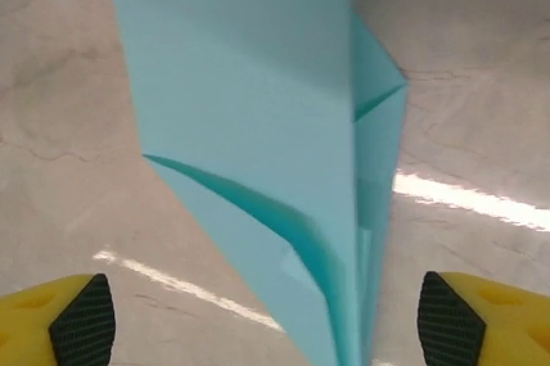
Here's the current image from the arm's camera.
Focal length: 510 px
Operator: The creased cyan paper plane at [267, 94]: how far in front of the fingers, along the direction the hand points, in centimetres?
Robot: Around 7.2 cm forward.
